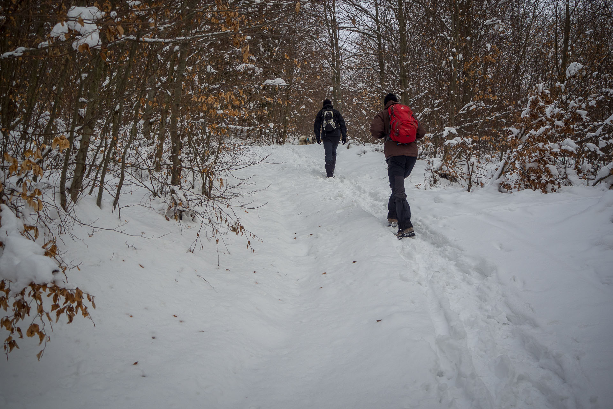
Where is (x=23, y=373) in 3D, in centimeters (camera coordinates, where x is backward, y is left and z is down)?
(-203, 184, 110)

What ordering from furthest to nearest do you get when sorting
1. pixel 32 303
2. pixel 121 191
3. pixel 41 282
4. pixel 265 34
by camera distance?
pixel 121 191 > pixel 265 34 > pixel 32 303 > pixel 41 282

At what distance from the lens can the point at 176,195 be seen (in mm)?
4555

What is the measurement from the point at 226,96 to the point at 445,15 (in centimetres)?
839

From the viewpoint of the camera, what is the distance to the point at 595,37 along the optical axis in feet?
26.0

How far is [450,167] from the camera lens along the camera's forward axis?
7168 millimetres

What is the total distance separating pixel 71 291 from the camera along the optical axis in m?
1.93

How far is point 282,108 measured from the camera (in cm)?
1878

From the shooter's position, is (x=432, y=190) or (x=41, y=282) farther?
(x=432, y=190)

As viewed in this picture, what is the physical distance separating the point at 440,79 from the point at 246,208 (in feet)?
25.7

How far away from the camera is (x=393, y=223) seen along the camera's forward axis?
5.05 metres

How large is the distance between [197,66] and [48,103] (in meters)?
2.58

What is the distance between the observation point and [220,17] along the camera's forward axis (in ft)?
11.1

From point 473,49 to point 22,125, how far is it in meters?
12.1

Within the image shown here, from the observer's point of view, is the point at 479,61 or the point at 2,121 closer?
the point at 2,121

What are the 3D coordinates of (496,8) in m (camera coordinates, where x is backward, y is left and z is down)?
(-10.23, -6.24, -6.44)

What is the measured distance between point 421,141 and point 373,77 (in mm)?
7501

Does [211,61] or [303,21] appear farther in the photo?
[303,21]

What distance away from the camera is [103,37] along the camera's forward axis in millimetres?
3312

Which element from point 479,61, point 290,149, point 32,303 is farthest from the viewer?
point 290,149

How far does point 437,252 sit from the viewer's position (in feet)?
13.5

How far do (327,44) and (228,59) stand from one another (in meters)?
5.37

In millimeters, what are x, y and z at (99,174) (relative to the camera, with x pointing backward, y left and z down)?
(-5754, 3832, -552)
